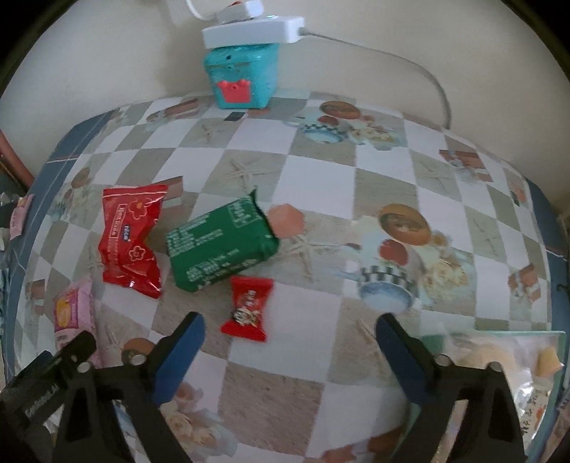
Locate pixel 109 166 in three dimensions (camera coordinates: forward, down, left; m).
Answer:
(0.209, -0.117, 0.246)

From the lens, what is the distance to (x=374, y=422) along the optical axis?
111mm

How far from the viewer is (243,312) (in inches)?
5.06

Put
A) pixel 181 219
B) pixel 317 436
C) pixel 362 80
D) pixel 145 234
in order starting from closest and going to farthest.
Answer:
1. pixel 317 436
2. pixel 145 234
3. pixel 181 219
4. pixel 362 80

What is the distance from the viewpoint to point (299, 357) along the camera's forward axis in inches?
5.22

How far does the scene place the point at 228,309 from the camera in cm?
14.5

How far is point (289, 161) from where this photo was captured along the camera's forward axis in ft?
0.65

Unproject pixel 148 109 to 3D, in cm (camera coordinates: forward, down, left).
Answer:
(25.8, -24.4, 24.1)

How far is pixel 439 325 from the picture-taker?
13.7 centimetres

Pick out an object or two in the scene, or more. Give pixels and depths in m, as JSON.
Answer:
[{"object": "small red candy", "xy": [247, 308], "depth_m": 0.130}, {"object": "green packet", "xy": [220, 245], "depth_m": 0.136}]

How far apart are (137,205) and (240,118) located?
0.568 ft

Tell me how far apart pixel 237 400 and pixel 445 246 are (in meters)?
0.21

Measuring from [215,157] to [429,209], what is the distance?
0.22m

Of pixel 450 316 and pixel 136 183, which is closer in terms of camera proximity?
pixel 450 316

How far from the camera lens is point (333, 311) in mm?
145

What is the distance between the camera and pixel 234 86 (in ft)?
0.66

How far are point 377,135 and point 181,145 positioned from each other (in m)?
0.23

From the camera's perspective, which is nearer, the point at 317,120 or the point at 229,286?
the point at 229,286
